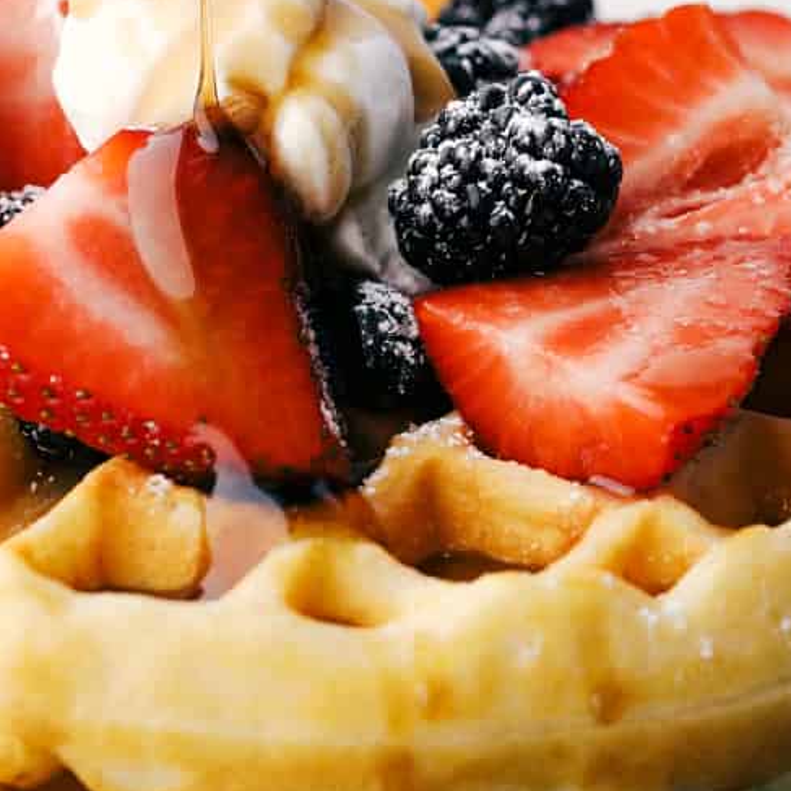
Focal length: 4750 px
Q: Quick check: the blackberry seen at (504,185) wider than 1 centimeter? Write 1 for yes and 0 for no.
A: 1
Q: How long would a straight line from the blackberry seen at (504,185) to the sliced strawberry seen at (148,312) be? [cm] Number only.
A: 3
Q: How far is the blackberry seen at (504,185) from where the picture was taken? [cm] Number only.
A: 43
